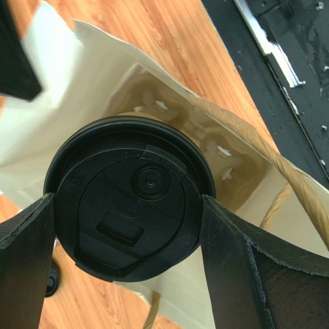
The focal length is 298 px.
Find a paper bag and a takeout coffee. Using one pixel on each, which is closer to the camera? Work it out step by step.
Paper bag: at (61, 75), depth ≈ 18.3 cm
Takeout coffee: at (129, 198), depth ≈ 13.8 cm
Depths: 13.8 < 18.3
Closer to the camera: takeout coffee
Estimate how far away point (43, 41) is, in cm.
17.1
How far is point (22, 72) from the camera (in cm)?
16.5
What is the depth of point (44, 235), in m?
0.121
